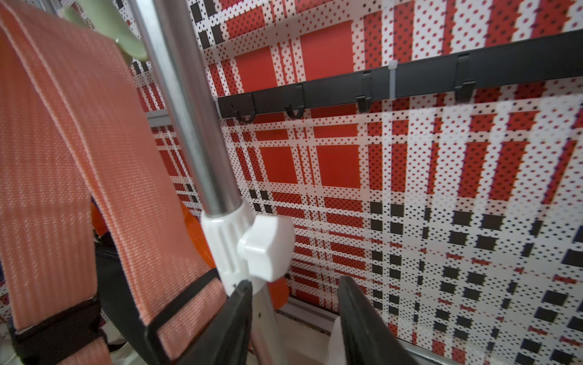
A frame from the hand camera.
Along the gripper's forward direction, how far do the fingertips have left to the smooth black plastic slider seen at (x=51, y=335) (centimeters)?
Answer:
2.1 centimeters
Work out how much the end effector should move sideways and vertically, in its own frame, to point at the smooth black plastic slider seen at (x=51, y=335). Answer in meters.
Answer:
0.176 meters to the left, then 0.072 meters down
